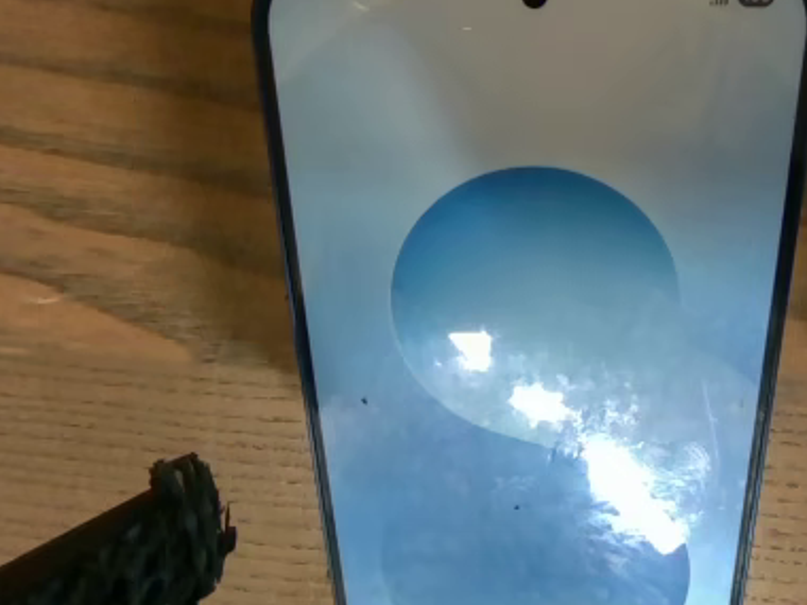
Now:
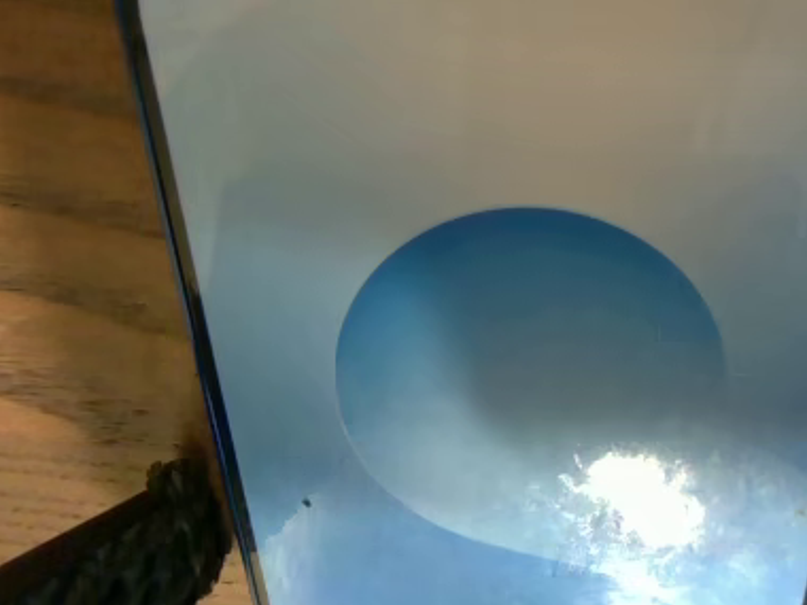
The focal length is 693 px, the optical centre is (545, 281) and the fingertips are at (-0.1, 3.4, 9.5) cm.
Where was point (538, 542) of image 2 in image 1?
[540, 432]
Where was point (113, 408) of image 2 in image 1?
[214, 333]
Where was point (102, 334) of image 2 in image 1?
[212, 272]
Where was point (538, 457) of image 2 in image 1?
[539, 364]
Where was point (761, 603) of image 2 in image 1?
[714, 484]
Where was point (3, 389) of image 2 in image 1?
[131, 317]
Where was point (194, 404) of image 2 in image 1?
[281, 322]
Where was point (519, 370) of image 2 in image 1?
[527, 293]
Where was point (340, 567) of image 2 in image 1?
[385, 456]
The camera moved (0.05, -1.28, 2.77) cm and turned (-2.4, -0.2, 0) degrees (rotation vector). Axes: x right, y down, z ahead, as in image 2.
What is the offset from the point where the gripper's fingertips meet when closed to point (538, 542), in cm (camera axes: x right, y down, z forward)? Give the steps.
Same point in image 1: (540, 432)
Lens distortion: small
Corrected for the turn = (540, 432) rotated by (2.4, 0.2, 0) degrees = (542, 402)
Shift in y = 402 - 542 = -140 px
Pixels from centre = 402 - 281 = 121 px
Depth = (focal length * move down - pixels from centre * move ahead) / shift = (693 * (-1.28) - 121 * 2.77) / (-140) = (-887.04 - 335.17) / (-140) = -1222.21 / (-140) = 8.7 cm
Right of the camera = (x - centre x) * depth / focal length = (538 - 545) * 8.7 / 693 = -0.1 cm
Down from the camera = (y - centre y) * depth / focal length = (542 - 281) * 8.7 / 693 = 3.3 cm
From the fingertips = (right, down, depth) - fingertips = (-0.1, 3.3, 8.7) - (-0.1, 3.4, 9.5) = (0.0, -0.1, -0.8) cm
Between the fingers? yes
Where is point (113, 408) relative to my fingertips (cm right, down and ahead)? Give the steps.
Same point in image 1: (214, 333)
Lens distortion: small
Corrected for the turn = (214, 333) rotated by (2.4, 0.2, 0) degrees = (218, 304)
Shift in x = 218 - 113 = 105 px
Pixels from centre = 218 - 545 = -327 px
Depth = (focal length * move right - pixels from centre * move ahead) / shift = (693 * 0.05 - (-327) * 2.77) / 105 = (34.65 - (-905.79)) / 105 = 940.44 / 105 = 9.0 cm
Right of the camera = (x - centre x) * depth / focal length = (113 - 545) * 9.0 / 693 = -5.6 cm
Down from the camera = (y - centre y) * depth / focal length = (408 - 281) * 9.0 / 693 = 1.6 cm
From the fingertips = (right, down, depth) - fingertips = (-5.6, 1.6, 9.0) - (-0.1, 3.4, 9.5) = (-5.5, -1.8, -0.5) cm
Between the fingers? no
